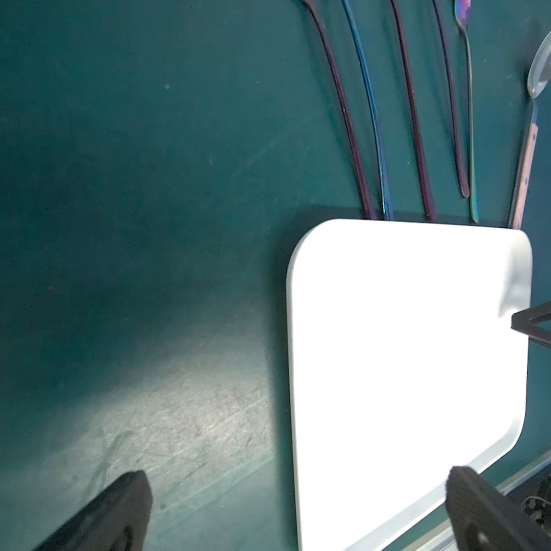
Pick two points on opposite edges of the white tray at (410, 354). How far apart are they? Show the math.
Real size: about 22.9 cm
Edge pixels: (409, 223), (409, 527)
Size in the image = 527 - 223 = 304 px
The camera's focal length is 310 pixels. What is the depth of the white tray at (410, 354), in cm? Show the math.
Distance = focal length * real size / size in the image = 310 * 22.9 / 304 = 23.4 cm
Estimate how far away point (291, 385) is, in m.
0.185
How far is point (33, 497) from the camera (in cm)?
12.5
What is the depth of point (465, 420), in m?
0.299
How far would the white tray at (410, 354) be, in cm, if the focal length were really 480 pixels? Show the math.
Distance = focal length * real size / size in the image = 480 * 22.9 / 304 = 36.2 cm
